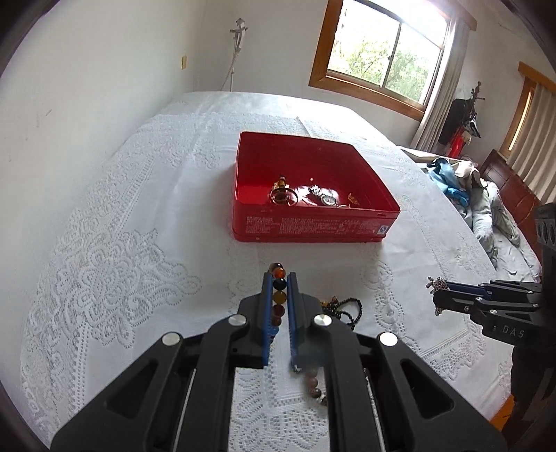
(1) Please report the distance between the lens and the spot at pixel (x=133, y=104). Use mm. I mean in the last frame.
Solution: About 522 mm
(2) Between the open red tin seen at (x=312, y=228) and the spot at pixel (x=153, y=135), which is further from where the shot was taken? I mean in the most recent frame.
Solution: The spot at pixel (x=153, y=135)
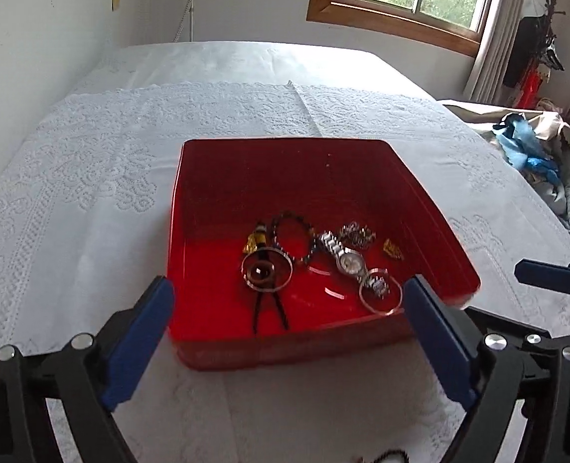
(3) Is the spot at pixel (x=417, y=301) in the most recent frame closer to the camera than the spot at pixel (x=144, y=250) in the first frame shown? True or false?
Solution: True
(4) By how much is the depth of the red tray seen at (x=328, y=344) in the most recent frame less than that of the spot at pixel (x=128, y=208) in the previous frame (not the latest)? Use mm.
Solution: 86 mm
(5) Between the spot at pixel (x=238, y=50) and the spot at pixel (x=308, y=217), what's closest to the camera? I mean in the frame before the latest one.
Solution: The spot at pixel (x=308, y=217)
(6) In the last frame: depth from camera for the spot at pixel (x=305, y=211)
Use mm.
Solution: About 354 mm
